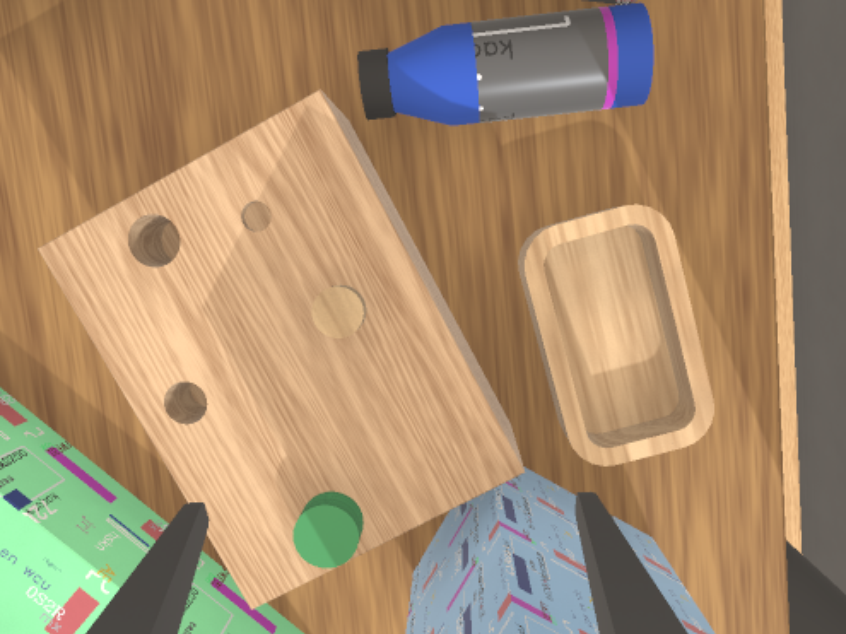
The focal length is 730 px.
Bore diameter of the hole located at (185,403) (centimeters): 1.8
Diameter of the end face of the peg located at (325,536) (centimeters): 2.6
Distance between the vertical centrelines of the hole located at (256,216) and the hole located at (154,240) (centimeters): 4.2
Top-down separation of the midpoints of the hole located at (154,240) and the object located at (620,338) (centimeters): 20.0
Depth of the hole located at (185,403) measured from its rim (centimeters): 3.0
